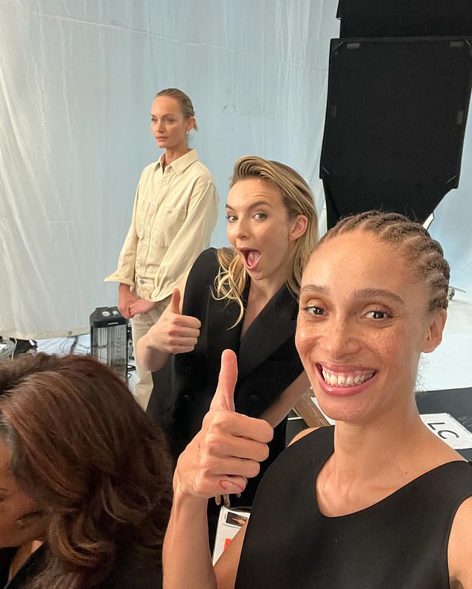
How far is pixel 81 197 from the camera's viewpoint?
2.81m

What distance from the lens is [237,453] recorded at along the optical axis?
0.60 m

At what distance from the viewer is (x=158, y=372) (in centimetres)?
132

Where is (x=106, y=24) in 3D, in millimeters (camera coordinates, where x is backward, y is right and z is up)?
(-2648, -611, 1274)

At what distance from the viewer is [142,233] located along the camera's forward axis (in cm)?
224

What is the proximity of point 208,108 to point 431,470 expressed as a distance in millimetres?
2613

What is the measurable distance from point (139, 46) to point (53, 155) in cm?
67

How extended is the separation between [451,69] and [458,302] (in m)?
2.88

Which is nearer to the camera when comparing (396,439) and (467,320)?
(396,439)

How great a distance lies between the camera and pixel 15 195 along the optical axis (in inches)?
106

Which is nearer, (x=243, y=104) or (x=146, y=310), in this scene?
(x=146, y=310)

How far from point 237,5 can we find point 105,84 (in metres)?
0.77

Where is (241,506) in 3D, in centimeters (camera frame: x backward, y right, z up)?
(-123, 1, -47)

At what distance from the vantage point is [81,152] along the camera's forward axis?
2.76m

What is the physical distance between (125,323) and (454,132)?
1.78 meters

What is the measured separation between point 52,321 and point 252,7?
6.20 ft

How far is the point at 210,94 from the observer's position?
290 centimetres

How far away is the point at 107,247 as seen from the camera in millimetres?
2941

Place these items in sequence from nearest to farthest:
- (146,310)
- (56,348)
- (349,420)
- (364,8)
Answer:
(349,420)
(364,8)
(146,310)
(56,348)

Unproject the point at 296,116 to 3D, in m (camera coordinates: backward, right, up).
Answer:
(-3.09, 0.33, 0.98)

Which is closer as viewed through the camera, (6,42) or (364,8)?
(364,8)

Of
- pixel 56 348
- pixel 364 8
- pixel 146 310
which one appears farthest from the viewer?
pixel 56 348

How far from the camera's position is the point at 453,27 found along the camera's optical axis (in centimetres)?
100
